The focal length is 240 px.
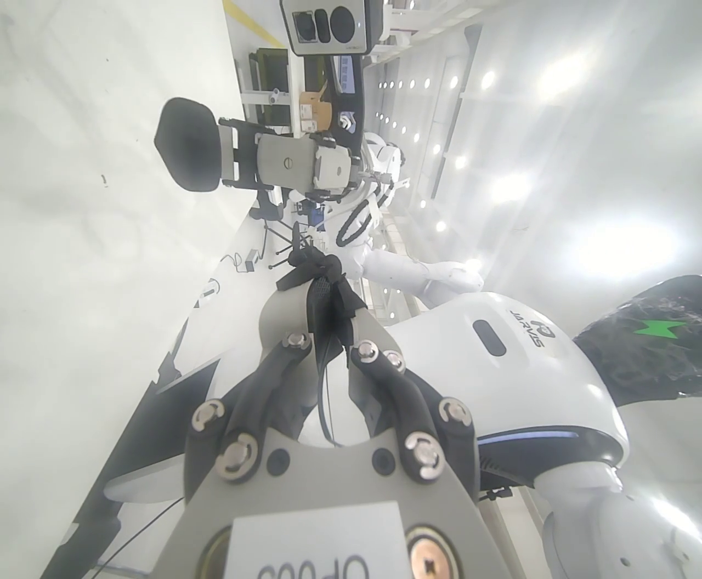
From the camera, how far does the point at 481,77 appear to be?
4.534 metres

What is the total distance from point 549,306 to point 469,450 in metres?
4.793

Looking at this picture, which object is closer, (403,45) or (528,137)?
(528,137)

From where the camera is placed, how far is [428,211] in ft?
18.889

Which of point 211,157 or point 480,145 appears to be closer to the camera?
point 211,157

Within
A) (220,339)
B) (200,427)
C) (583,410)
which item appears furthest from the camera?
(220,339)

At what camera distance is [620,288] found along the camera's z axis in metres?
2.960

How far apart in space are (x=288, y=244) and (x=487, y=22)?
17.628ft

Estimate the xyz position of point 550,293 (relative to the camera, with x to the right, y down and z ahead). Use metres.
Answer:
(3.182, 0.089, 3.651)

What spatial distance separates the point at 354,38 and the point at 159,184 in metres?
0.295

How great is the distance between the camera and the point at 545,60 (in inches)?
141.91

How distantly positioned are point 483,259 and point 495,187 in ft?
4.164

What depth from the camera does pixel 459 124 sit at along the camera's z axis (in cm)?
498.2

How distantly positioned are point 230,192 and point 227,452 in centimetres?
59.7

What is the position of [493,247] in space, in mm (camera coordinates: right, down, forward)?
(2817, -723, 4411)

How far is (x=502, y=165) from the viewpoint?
13.806 feet

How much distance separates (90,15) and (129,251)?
22.3 cm

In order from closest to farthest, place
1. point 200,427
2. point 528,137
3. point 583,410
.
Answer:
1. point 200,427
2. point 583,410
3. point 528,137

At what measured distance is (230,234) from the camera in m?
0.542

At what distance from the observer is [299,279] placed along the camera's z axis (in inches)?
4.93

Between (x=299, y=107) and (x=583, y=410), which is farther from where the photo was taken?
(x=299, y=107)

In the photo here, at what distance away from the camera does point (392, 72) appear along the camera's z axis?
593.3 cm

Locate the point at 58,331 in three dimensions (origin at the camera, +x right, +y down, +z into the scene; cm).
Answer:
(-23.4, 3.7, 20.5)
